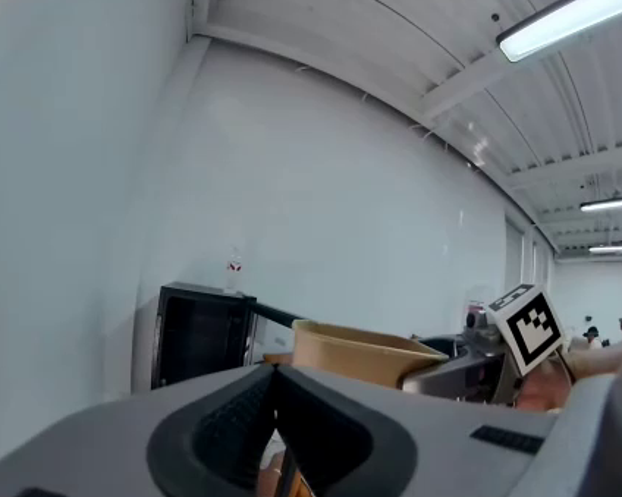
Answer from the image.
From the camera, how far is the container @ (361, 352)? Tell me briefly. Answer: 18.2 cm or so.
How far off is the spot @ (194, 333) from whoever took this picture? Answer in a sentence. Answer: That's 96.3 cm.
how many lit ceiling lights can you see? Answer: three
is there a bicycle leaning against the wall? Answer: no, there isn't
Pick the nearer of the surface at (96, 257) and the surface at (207, 258). Tell me briefly. Answer: The surface at (96, 257), it seems.
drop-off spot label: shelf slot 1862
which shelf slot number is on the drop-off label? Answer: the label says slot 1862.
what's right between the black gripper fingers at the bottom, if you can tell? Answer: something orange, can't tell what
From where the camera is, is the surface at (195, 327) the more distant one compared to the surface at (320, 156)? Answer: no
